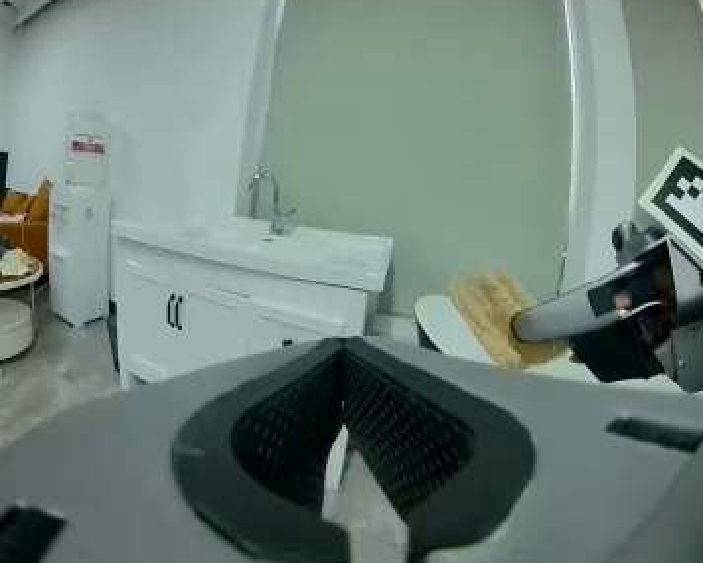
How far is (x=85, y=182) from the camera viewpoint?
4.544 ft

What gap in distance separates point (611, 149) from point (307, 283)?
1482mm

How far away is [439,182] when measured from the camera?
1.287 meters

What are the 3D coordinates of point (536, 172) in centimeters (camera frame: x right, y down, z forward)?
(85.6, -45.0, 118.8)

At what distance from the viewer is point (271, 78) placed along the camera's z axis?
131.2 cm

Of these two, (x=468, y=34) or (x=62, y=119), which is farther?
(x=62, y=119)

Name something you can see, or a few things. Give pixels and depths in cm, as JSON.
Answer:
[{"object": "sponge", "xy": [494, 313], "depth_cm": 23.8}]

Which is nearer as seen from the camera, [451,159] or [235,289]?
[235,289]

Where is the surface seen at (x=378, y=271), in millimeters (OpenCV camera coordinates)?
(72, -25, 815)

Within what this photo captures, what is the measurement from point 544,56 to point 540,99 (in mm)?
236

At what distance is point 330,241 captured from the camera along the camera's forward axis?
1.273m

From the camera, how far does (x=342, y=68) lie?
48.43 inches

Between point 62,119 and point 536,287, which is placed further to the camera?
point 62,119

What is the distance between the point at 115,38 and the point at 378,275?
248.4 centimetres

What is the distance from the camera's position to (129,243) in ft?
3.175

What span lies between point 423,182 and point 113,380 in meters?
1.772

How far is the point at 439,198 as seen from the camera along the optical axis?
1.305m

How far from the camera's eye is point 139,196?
149.6 cm
